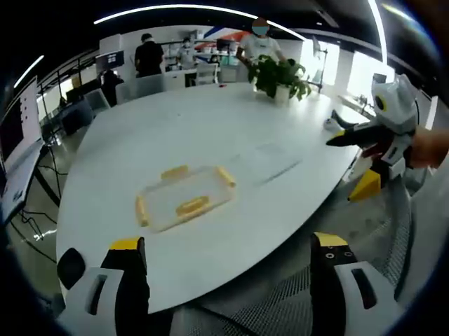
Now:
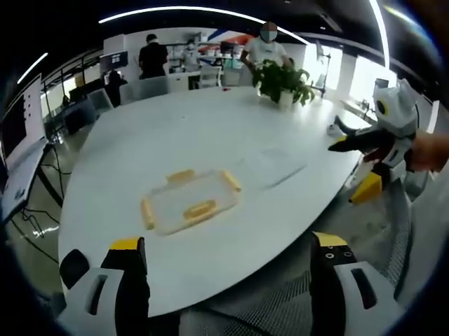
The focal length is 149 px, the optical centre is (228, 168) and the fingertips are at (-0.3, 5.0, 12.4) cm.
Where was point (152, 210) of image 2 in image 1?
[146, 208]
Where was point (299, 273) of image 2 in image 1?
[297, 268]
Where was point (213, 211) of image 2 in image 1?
[206, 207]
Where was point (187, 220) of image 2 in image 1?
[180, 217]
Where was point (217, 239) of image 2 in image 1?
[211, 235]
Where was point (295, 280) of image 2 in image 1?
[293, 277]
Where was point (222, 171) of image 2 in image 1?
[217, 167]
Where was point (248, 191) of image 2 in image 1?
[243, 186]
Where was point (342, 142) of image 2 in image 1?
[340, 137]
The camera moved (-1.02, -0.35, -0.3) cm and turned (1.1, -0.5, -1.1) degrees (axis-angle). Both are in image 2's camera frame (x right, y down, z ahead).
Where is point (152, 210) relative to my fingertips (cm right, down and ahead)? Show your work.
Match in image 1: (146, 208)
Lens distortion: too large to triangulate
Depth by eye: about 25.5 cm
Right of the camera: about -14.7 cm
Down from the camera: about 8.3 cm
From the fingertips = (right, down, depth) - fingertips = (-14.7, 8.3, 25.5) - (-0.3, 5.0, 12.4) = (-14.4, 3.3, 13.1) cm
Would the fingertips close on that exact spot? no
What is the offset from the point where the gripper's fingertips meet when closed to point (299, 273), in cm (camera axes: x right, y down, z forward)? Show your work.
Match in image 1: (297, 268)
Lens distortion: too large to triangulate
Depth by eye: about 17.2 cm
Right of the camera: about 11.1 cm
Down from the camera: about 16.6 cm
From the fingertips = (right, down, depth) - fingertips = (11.1, 16.6, 17.2) - (-0.3, 5.0, 12.4) = (11.4, 11.6, 4.8) cm
Would the fingertips close on that exact spot? no
